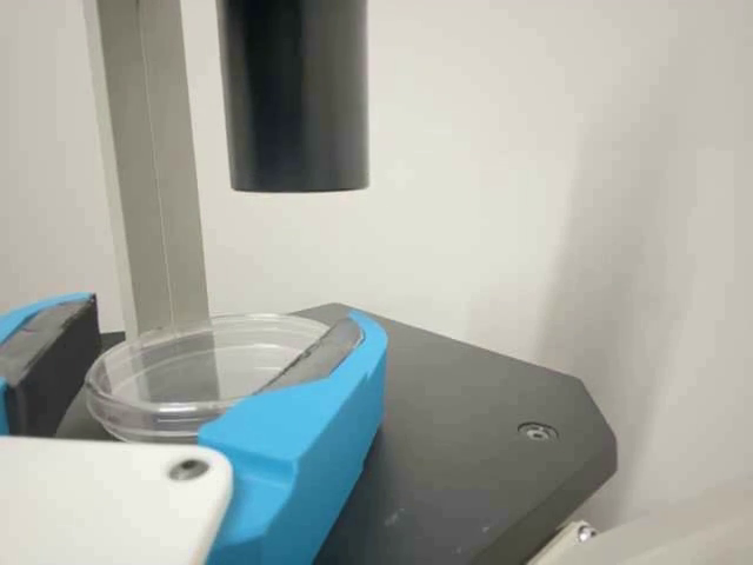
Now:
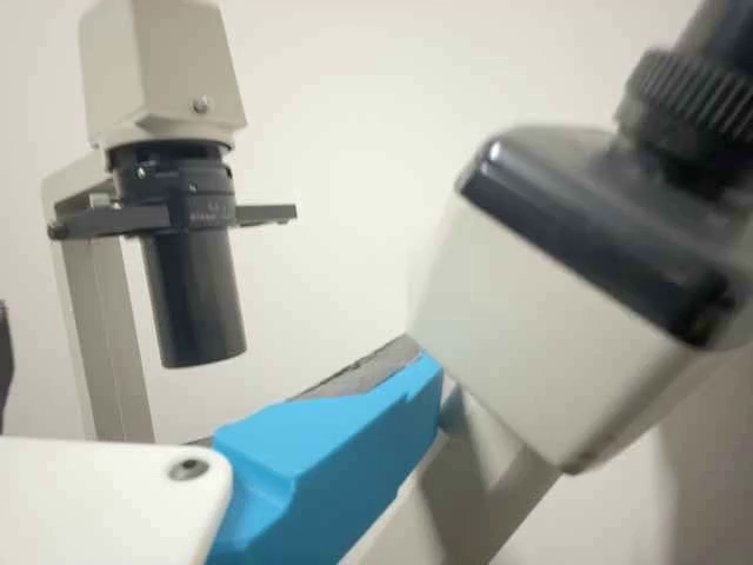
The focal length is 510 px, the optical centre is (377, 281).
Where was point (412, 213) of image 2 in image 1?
out of view
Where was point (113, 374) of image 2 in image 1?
[154, 110]
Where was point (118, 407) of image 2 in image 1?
[163, 163]
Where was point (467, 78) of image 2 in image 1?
out of view
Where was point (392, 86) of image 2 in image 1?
out of view
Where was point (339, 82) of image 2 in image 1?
out of view
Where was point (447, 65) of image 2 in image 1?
out of view
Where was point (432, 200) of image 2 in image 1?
out of view
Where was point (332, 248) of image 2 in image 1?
out of view
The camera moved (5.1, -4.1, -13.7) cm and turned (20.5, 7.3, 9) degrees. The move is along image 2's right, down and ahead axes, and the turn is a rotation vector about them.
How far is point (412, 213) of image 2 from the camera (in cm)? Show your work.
Match in image 1: out of view, so can't triangulate
Estimated depth ≈ 44.6 cm
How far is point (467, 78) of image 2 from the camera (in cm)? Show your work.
Match in image 1: out of view, so can't triangulate
Estimated depth ≈ 40.6 cm
